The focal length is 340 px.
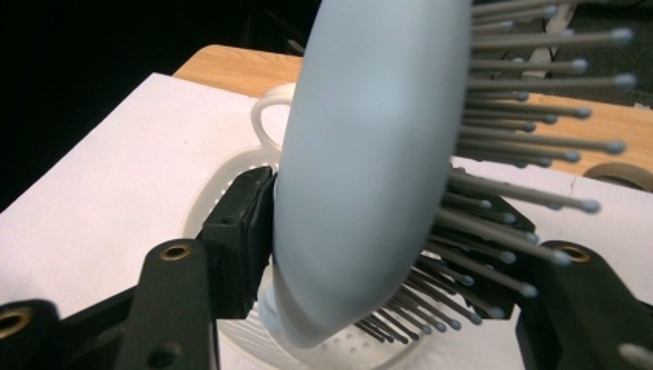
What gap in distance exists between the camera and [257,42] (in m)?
1.45

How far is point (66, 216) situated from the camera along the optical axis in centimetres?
34.7

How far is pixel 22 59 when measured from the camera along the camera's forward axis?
2.806 feet

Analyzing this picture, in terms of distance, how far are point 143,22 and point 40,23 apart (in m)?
0.29

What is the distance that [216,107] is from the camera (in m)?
0.39

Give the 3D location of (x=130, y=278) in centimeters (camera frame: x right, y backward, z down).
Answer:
(-16.5, -28.1, 7.8)

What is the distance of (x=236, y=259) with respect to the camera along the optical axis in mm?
79

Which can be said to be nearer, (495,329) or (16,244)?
(495,329)

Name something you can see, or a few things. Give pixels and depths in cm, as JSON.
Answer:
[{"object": "hairbrush", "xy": [362, 178], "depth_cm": 6.1}]

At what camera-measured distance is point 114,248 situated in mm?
305

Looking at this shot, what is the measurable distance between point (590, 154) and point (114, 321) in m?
0.32

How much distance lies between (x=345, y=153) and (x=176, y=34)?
4.500ft

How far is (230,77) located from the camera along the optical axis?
45.7cm

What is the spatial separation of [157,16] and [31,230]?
1.03m

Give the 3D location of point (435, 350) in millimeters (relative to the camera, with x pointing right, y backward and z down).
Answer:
(65, -195, 97)

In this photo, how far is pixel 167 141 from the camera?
1.238 feet

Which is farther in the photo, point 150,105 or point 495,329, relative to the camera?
point 150,105

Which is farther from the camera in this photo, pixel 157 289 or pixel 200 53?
pixel 200 53
